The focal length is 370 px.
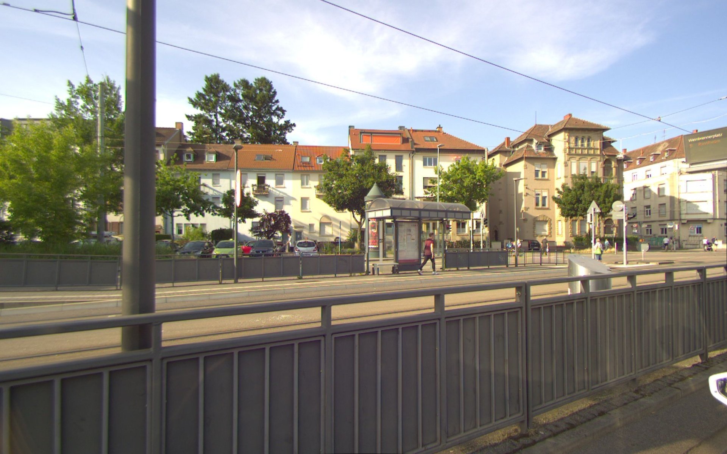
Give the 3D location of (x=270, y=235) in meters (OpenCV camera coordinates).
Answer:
(-12.28, 0.72, 47.67)

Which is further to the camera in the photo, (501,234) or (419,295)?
(501,234)

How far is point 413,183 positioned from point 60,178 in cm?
3780

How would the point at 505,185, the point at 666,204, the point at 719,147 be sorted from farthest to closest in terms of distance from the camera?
the point at 666,204
the point at 505,185
the point at 719,147

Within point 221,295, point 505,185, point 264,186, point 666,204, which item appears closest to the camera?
point 221,295

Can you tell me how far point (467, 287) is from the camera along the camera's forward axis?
11.7 metres

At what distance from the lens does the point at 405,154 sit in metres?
49.6

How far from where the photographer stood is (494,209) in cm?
5734

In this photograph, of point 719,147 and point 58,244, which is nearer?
point 719,147

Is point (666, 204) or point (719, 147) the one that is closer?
point (719, 147)

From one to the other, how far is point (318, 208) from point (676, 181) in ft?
192

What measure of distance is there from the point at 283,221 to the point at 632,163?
68029 millimetres

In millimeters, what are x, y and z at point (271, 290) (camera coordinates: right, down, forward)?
(-2678, 1658, 10540)

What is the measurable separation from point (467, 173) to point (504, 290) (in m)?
27.4

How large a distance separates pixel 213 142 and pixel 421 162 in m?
28.6

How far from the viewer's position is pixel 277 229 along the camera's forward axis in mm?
47766

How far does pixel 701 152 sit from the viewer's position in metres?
7.69

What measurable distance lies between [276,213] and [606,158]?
46.2 meters

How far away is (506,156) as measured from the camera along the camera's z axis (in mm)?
55065

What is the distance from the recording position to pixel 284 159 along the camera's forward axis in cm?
4884

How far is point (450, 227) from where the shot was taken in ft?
158

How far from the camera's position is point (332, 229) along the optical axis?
48.5 meters

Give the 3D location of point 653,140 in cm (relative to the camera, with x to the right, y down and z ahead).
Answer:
(5479, -1632, 7110)
